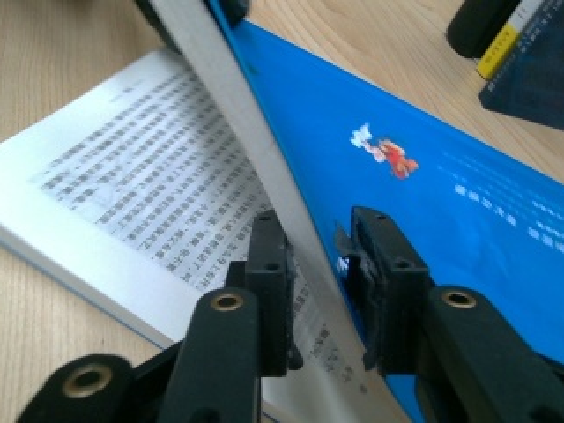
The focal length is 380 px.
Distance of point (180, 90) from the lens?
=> The camera is 200 millimeters from point (180, 90).
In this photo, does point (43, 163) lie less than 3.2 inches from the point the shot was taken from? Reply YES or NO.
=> NO
